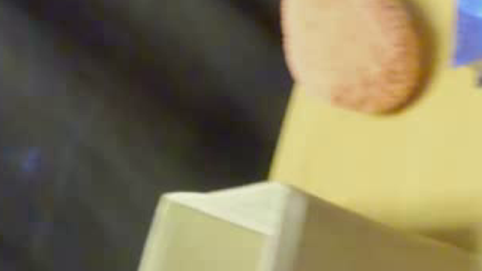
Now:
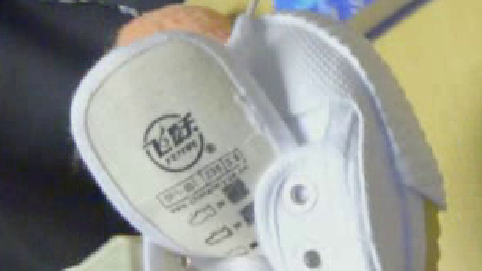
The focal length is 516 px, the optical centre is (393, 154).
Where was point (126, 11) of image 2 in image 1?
out of view
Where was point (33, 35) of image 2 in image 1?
out of view
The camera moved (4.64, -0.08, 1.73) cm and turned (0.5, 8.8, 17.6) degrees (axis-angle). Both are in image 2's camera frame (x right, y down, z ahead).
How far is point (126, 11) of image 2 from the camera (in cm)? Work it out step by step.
Match in image 1: out of view, so can't triangulate
Estimated depth ≈ 74.3 cm
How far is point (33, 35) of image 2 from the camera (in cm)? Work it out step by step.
Match in image 1: out of view, so can't triangulate
Estimated depth ≈ 61.7 cm
